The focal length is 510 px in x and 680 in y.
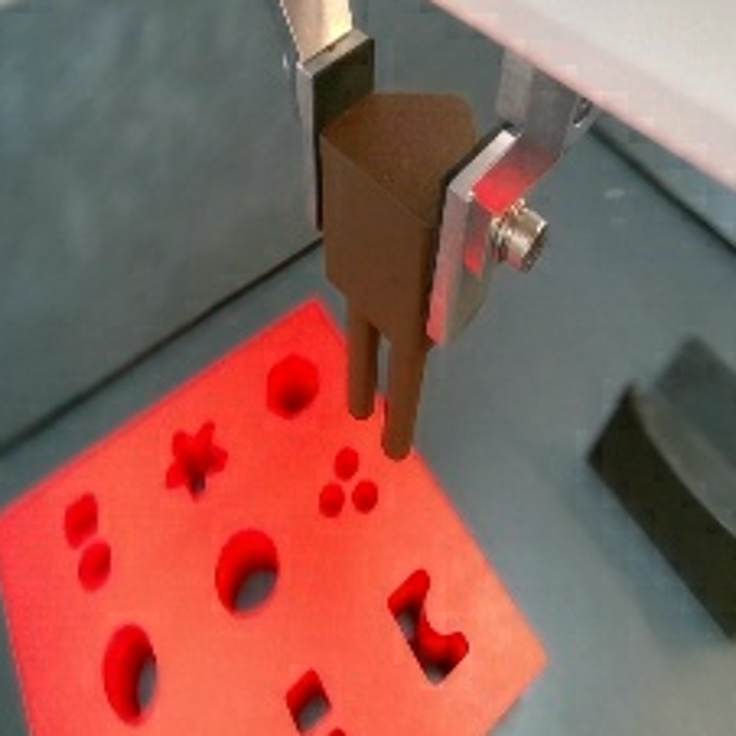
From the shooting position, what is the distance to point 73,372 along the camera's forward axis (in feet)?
1.245

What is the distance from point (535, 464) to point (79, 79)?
1.286 ft

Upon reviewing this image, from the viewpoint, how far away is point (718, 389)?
1.205ft

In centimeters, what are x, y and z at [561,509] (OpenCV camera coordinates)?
(13.4, 7.3, 35.5)

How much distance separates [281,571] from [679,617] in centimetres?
25.0

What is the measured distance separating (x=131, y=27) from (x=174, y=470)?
25.4 centimetres

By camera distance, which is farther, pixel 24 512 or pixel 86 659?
pixel 24 512

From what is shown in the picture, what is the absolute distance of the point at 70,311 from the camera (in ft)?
1.228

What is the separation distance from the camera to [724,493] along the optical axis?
0.356 m

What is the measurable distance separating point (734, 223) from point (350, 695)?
46.4cm

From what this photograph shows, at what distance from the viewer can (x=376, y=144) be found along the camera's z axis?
0.128 m

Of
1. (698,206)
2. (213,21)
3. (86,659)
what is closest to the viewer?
(86,659)

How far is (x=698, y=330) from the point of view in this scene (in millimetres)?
424

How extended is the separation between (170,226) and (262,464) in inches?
7.07

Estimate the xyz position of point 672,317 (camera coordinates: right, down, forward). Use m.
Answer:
(0.256, -0.032, 0.430)

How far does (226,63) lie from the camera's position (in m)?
0.405

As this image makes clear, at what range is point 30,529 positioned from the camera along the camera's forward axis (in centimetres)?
29.4

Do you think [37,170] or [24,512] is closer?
[24,512]

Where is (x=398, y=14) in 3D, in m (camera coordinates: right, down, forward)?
(0.030, -0.256, 0.485)

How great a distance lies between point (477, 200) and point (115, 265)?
356 millimetres

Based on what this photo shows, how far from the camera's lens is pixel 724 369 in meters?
0.365

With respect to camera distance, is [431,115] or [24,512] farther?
[24,512]

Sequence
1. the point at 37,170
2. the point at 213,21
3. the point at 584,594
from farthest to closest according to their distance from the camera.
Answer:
the point at 213,21, the point at 37,170, the point at 584,594
